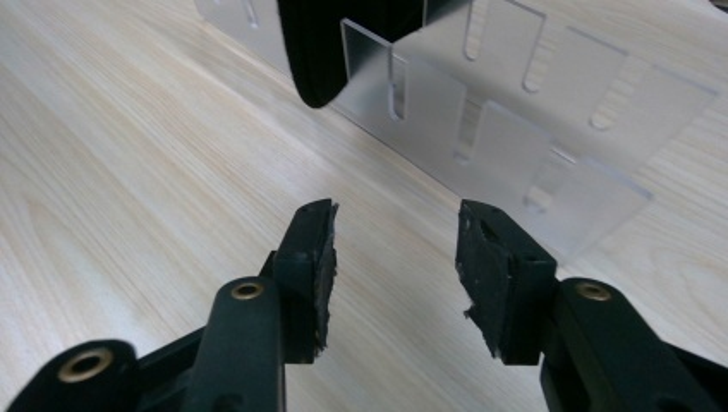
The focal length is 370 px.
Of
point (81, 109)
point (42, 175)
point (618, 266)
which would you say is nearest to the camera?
point (618, 266)

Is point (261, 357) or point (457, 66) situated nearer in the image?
point (261, 357)

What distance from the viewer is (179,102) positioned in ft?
0.775

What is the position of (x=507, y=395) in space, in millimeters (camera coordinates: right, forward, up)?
(60, 154, -79)

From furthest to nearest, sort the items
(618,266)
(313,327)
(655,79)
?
(618,266)
(655,79)
(313,327)

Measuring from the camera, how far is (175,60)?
255 mm

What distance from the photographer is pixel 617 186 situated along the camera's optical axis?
0.126 meters

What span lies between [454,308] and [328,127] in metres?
0.125

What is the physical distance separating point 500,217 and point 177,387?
0.077 metres

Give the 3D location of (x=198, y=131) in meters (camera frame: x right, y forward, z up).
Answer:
(-0.100, 0.225, 0.045)

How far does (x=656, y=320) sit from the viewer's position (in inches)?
6.67

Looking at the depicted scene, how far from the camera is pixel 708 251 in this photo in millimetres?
186

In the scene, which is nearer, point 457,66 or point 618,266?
point 618,266

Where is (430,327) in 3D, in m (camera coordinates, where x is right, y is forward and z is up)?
(0.030, 0.168, -0.055)

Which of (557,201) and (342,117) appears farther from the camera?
(342,117)

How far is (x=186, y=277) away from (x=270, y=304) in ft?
0.437

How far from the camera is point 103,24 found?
27.5cm

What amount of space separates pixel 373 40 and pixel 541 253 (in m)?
0.125

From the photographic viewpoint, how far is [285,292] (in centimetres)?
7.6

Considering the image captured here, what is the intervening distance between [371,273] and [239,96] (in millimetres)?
144

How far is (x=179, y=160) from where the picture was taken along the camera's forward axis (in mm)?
214

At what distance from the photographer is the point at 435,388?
0.156 m

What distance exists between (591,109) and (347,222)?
13.1cm
